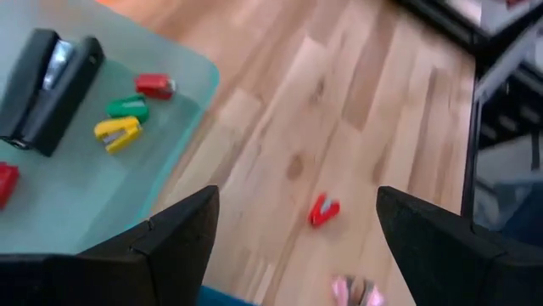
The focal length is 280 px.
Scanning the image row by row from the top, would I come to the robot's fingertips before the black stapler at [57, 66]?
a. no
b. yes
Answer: a
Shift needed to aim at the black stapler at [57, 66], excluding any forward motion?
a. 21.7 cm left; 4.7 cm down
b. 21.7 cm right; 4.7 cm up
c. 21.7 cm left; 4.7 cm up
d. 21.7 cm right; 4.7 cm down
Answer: c
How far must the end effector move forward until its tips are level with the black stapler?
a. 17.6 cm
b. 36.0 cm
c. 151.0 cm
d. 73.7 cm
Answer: a
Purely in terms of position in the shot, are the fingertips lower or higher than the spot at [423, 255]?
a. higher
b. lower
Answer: a
